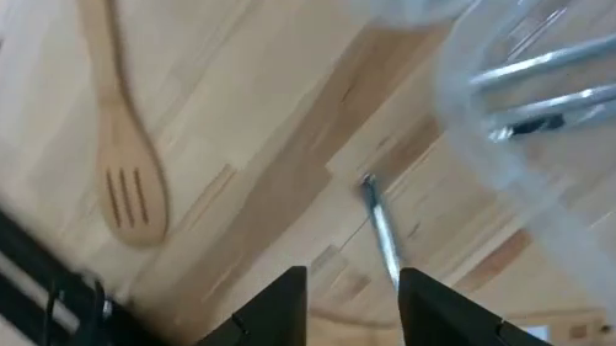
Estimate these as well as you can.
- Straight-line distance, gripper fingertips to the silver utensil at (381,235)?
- approx. 20.4 cm
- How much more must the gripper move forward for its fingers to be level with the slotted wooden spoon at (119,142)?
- approx. 22.7 cm
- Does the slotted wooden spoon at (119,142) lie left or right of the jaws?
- left
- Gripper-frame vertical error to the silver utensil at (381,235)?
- down 6.2 cm
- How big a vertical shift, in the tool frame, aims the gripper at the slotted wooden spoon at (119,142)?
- up 0.4 cm
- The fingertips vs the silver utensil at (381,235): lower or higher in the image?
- lower
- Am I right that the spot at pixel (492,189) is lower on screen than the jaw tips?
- no
